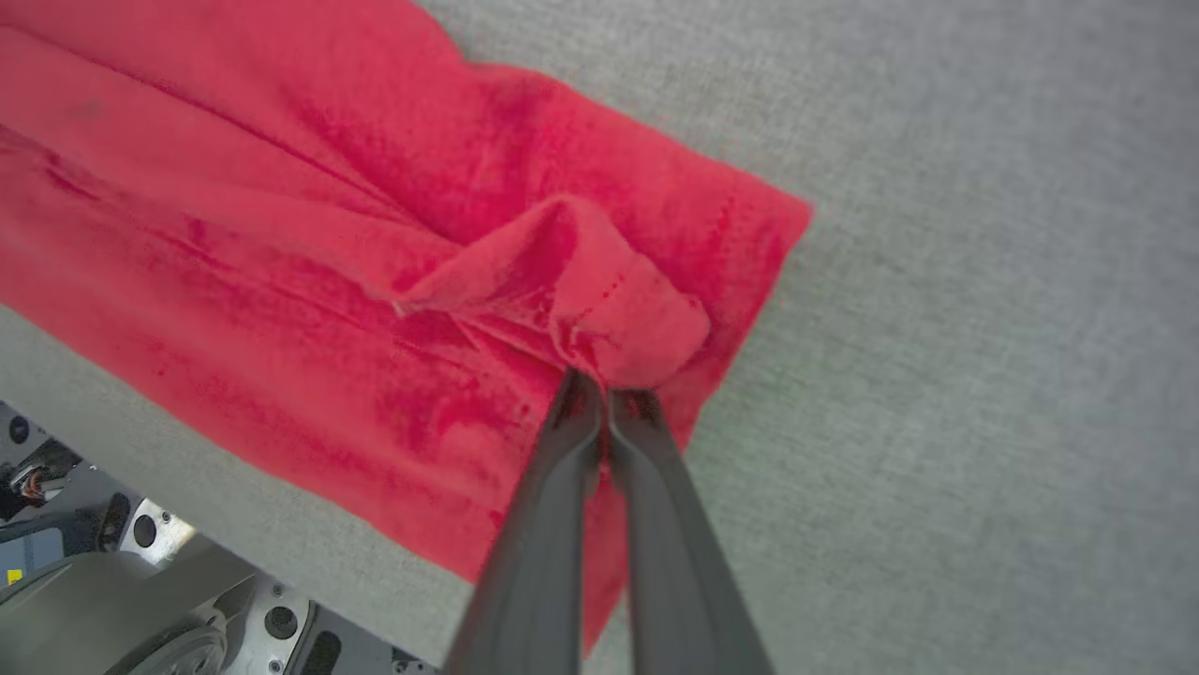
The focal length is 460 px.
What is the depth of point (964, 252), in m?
0.107
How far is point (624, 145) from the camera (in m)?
0.105
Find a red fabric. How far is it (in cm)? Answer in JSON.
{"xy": [339, 228], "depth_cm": 10.9}
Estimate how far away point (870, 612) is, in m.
0.114
